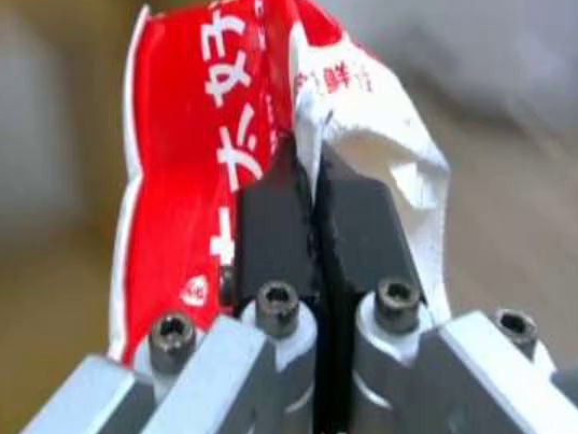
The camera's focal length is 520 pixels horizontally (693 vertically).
Point (12, 375) sits 636 millimeters from the camera.
Of point (90, 37) and point (463, 181), the more distant from the viewpoint is point (463, 181).
The distance from the camera to point (293, 149) is 146 millimeters.
From the viewpoint of this photo, point (25, 371) is 644 millimeters away.
